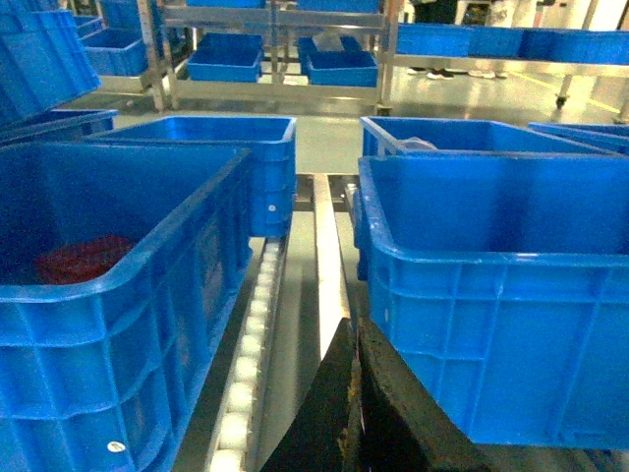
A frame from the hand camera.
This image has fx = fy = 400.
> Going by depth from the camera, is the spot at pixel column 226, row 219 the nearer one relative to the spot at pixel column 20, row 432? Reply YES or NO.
NO
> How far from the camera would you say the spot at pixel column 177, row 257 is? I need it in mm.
Somewhere near 289 mm.
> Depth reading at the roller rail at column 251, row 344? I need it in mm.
I'd say 426 mm.
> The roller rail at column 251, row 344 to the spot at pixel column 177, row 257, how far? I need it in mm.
Estimated: 171 mm.
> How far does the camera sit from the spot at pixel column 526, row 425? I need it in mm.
300 mm.
